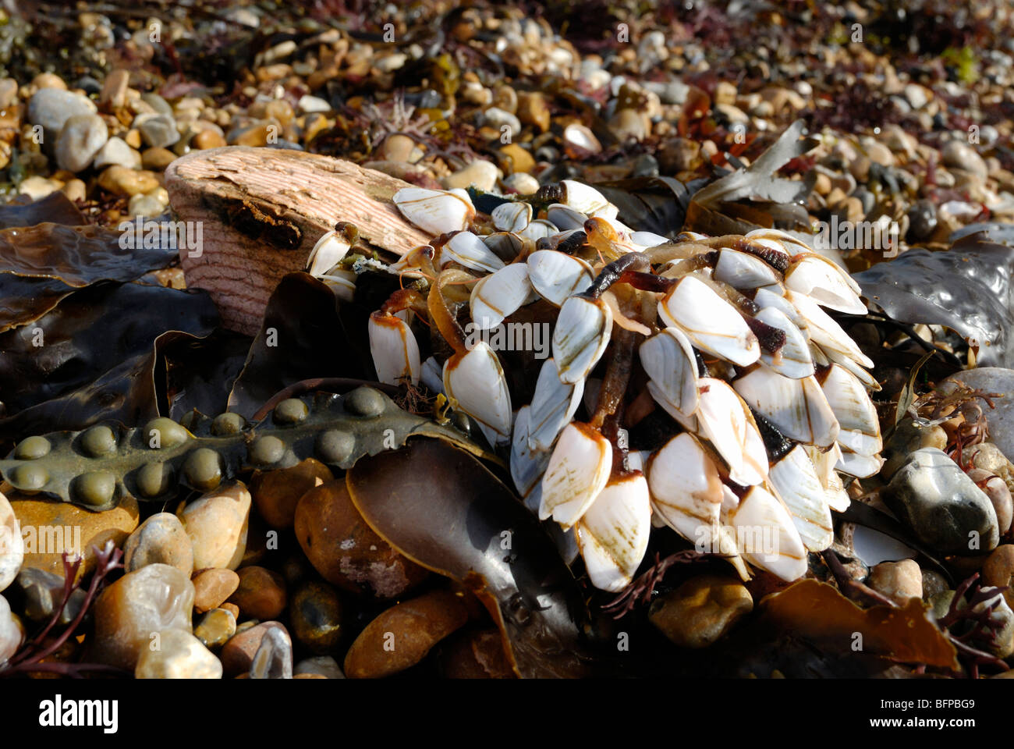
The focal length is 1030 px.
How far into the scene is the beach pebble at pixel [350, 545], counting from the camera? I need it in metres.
0.290
